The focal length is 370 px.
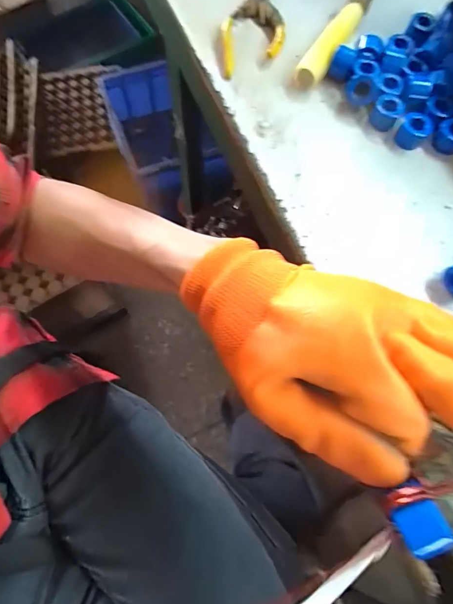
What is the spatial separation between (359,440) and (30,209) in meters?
0.31

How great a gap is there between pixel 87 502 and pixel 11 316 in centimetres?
23.1

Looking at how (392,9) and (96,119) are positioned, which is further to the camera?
(96,119)

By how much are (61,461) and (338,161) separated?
382mm

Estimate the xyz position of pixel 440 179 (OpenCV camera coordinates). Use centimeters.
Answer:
(19.3, -11.1, 32.9)

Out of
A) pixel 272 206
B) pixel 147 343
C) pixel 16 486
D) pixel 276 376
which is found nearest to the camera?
pixel 276 376

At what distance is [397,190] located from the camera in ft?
1.06

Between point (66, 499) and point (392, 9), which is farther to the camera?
point (392, 9)

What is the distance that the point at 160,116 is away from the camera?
1.00 metres

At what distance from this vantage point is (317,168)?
322 millimetres

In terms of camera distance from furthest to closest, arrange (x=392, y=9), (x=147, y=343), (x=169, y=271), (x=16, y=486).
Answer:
1. (x=147, y=343)
2. (x=392, y=9)
3. (x=16, y=486)
4. (x=169, y=271)

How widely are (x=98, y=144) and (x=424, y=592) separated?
3.737 ft

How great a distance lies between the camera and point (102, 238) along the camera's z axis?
280mm

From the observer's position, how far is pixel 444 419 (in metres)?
0.17

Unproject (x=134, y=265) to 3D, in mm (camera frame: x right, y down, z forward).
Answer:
(-69, -28, 275)

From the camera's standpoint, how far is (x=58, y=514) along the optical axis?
372mm

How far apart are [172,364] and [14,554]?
65.0 centimetres

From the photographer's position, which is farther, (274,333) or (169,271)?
(169,271)

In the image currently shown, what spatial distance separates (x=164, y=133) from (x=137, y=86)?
0.15 metres

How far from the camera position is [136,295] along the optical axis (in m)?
1.02

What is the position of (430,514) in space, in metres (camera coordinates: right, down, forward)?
(0.087, 0.090, 0.163)

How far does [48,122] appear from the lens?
1.08m

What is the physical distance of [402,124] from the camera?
33.3 cm
